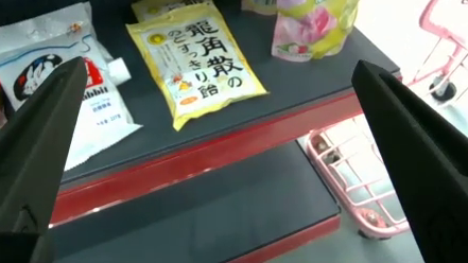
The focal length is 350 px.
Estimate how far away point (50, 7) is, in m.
0.528
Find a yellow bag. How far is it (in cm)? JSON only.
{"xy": [204, 76], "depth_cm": 44.8}
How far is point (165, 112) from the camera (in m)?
0.435
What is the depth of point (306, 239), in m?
0.749
